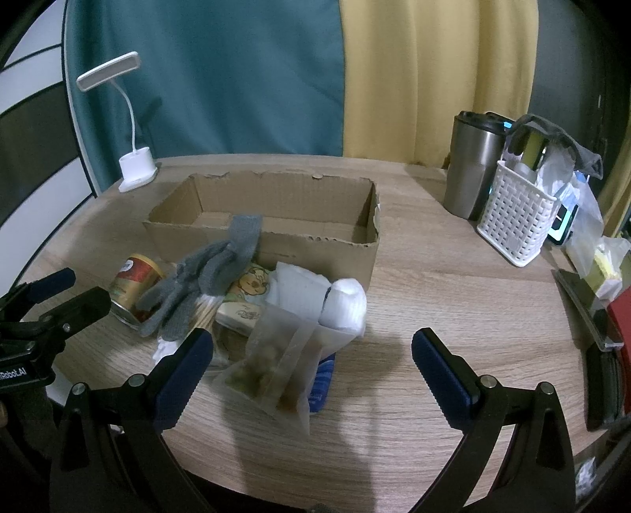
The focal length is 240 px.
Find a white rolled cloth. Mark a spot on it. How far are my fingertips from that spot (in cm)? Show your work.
Where the fingertips would meet: pixel (315, 325), depth ≈ 12.9 cm
White rolled cloth: pixel (338, 304), depth ≈ 19.3 cm
Ahead = object depth - fingertip depth = 19.3 - 12.9 = 6.4 cm
Right of the fingertips ≈ 2.0 cm
Down from the fingertips ≈ 0.0 cm
Distance = √(ahead² + right² + down²) = √(6.4² + 2.0² + 0.0²) = 6.7 cm
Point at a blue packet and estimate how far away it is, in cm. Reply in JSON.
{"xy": [323, 379], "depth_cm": 16.1}
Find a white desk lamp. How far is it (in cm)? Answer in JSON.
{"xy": [136, 169], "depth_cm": 44.1}
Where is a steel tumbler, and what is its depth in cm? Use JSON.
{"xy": [473, 166], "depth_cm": 27.4}
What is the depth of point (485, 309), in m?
0.21
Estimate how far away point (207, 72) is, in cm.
38.6
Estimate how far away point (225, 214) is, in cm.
33.9
